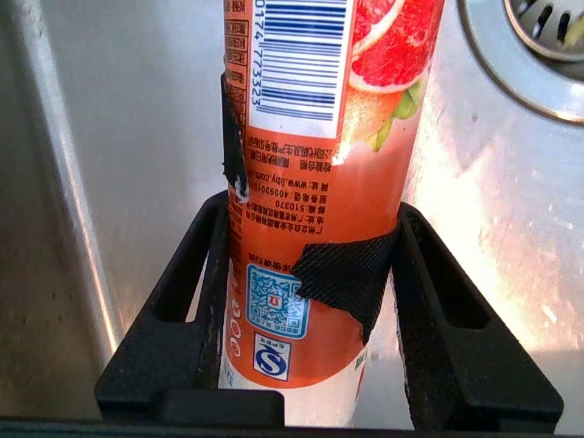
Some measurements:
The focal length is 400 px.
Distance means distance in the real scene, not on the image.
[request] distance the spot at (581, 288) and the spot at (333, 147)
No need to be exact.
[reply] 17 centimetres
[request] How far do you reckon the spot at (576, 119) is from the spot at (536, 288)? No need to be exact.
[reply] 8 centimetres
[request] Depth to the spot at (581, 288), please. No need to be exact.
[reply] 19 centimetres
